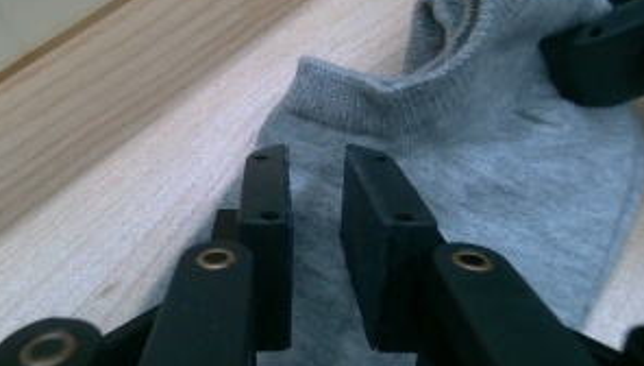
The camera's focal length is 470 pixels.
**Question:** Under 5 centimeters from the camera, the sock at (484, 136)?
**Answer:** no

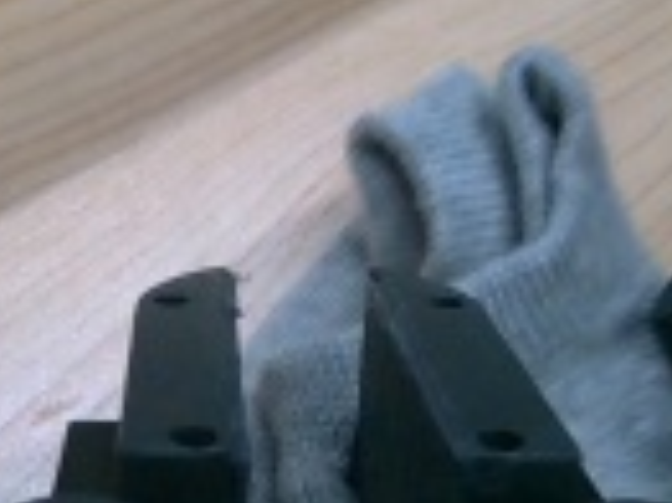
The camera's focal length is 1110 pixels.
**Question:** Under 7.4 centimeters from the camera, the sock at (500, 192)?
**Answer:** no

